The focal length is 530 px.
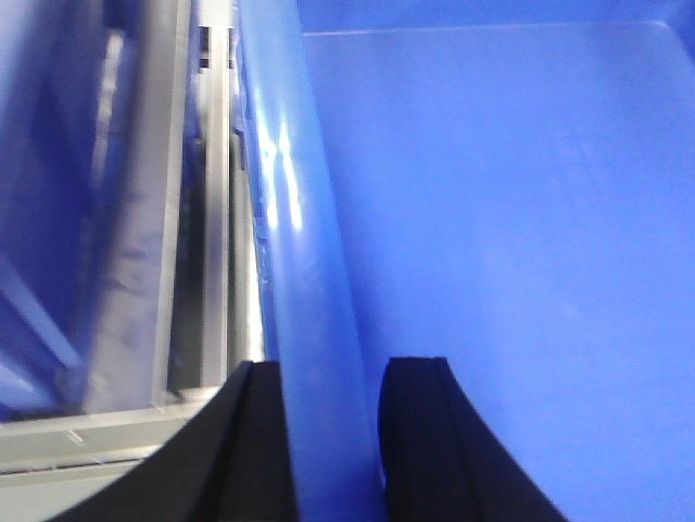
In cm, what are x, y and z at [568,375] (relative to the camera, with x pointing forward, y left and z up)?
(26.7, -11.6, -6.9)

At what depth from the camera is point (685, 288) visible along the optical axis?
296mm

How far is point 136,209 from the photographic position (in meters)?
0.33

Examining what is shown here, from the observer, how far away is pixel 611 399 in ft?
0.88

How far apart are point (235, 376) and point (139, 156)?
0.29 metres

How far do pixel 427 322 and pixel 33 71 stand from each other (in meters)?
0.20

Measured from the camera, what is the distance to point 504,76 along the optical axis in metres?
0.32

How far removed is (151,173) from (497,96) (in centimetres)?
22.1

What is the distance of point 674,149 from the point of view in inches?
13.27

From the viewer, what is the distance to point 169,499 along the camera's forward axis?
2.55 inches

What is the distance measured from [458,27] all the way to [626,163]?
0.14m

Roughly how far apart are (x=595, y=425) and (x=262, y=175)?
0.723ft

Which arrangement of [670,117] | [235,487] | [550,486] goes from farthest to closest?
[670,117], [550,486], [235,487]

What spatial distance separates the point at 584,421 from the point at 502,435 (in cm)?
4.0

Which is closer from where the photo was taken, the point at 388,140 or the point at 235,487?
the point at 235,487

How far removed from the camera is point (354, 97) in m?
0.33

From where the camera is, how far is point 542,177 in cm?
29.3

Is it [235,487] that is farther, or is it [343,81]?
[343,81]

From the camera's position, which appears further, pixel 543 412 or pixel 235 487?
pixel 543 412

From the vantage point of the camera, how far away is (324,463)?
0.09 m

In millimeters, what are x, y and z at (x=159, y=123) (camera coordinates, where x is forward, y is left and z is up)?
(369, 122, 79)

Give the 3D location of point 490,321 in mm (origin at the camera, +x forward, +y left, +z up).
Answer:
(270, -78, -42)

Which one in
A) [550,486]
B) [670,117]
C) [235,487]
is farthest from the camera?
[670,117]
